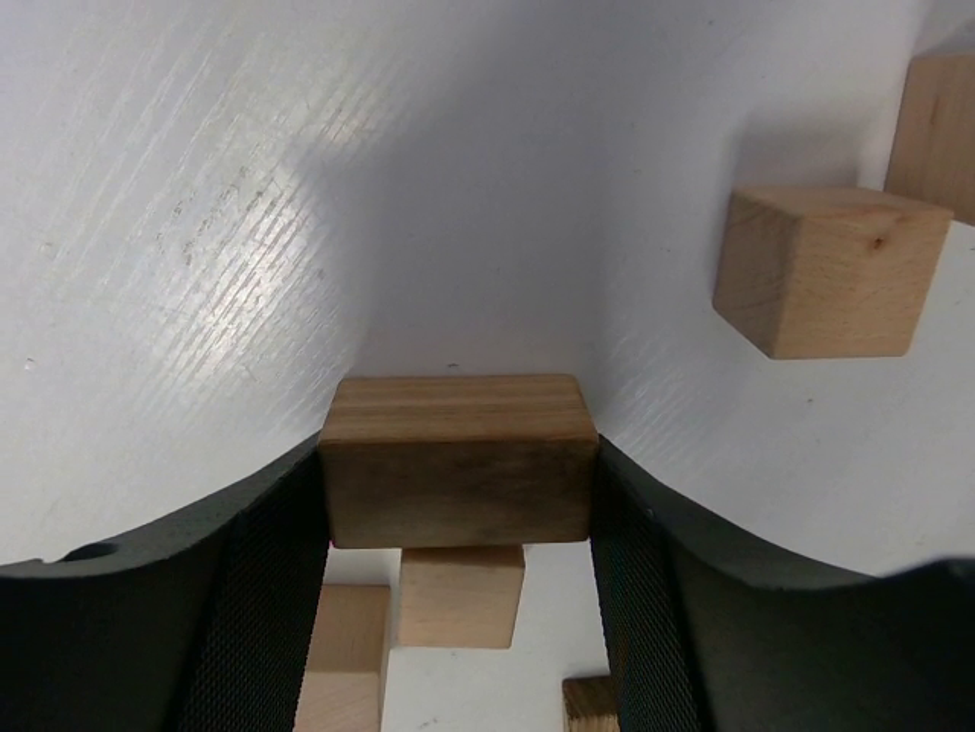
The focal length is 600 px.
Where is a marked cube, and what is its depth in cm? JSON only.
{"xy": [343, 687], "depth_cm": 16.1}
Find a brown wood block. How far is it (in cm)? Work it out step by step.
Position in the image: (482, 461)
Edges: (323, 464), (593, 459)
Size in pixels = √((593 - 323)² + (464 - 459)²) = 270 px
Actual size ≈ 5.7 cm
Depth = focal length × actual size / size in pixels = 600 × 5.7 / 270 = 12.7 cm
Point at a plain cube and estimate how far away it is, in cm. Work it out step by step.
Position in the image: (459, 593)
Edges: (401, 597), (518, 597)
Size in pixels = 518 - 401 = 117 px
Actual size ≈ 2.9 cm
Depth = focal length × actual size / size in pixels = 600 × 2.9 / 117 = 14.9 cm
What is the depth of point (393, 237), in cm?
13.4
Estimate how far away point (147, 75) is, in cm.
11.7
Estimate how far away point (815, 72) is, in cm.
12.2
